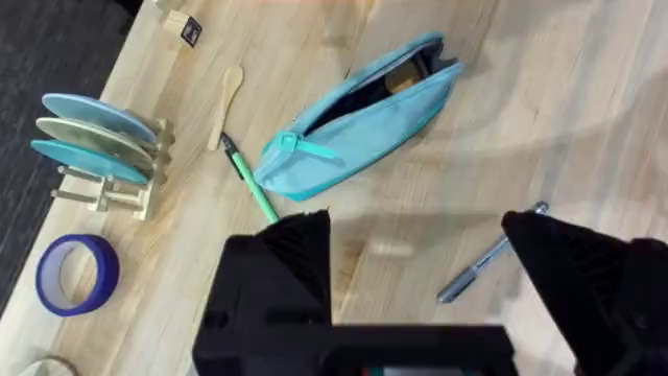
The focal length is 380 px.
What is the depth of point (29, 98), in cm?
166.6
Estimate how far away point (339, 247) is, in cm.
41.8
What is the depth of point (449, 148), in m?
0.412
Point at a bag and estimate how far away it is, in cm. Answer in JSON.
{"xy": [374, 111], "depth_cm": 34.0}
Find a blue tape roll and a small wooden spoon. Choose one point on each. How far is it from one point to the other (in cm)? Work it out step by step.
Blue tape roll: at (54, 299), depth ≈ 46.2 cm
Small wooden spoon: at (233, 78), depth ≈ 47.4 cm
Difference across the image ≈ 34.6 cm
Depth difference = 47.4 - 46.2 = 1.2 cm
Straight-line distance = sqrt(difference across the image^2 + depth difference^2) = sqrt(34.6^2 + 1.2^2) = 34.6 cm
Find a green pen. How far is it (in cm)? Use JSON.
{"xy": [231, 149], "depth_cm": 45.4}
